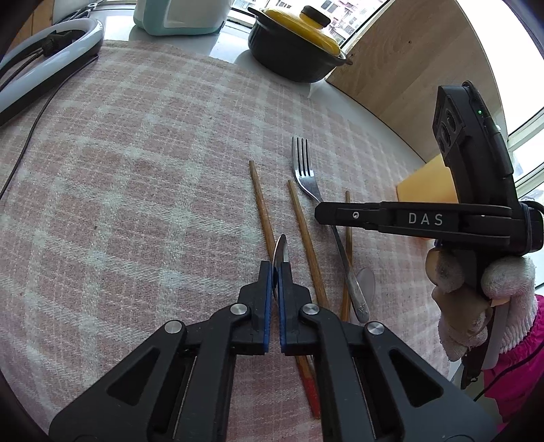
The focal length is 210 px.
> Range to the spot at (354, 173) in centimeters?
25.0 centimetres
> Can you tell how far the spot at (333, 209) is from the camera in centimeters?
16.5 centimetres
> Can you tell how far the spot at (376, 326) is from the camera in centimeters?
6.5 centimetres
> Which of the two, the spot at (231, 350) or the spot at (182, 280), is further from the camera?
the spot at (182, 280)
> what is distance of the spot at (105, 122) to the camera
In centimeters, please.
11.7 centimetres
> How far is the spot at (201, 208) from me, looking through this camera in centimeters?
13.6 centimetres
